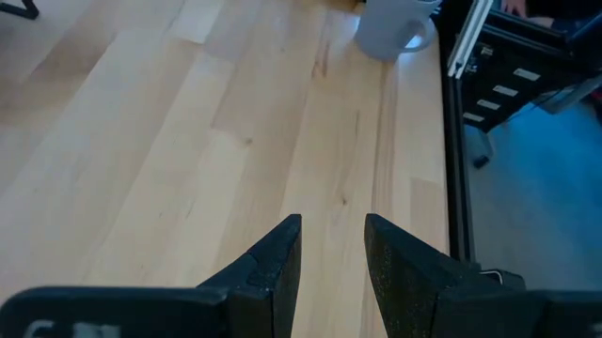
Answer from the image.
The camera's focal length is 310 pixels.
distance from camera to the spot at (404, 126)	39.6 cm
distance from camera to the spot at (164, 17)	38.2 cm
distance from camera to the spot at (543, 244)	127.2 cm
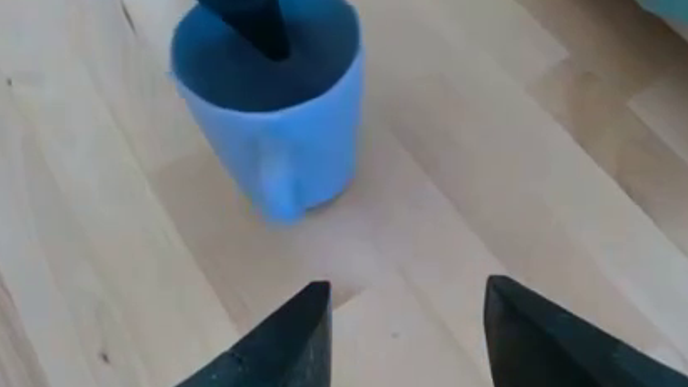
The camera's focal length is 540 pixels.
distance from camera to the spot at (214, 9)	23.6 cm
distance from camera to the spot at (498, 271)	30.3 cm
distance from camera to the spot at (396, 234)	31.3 cm
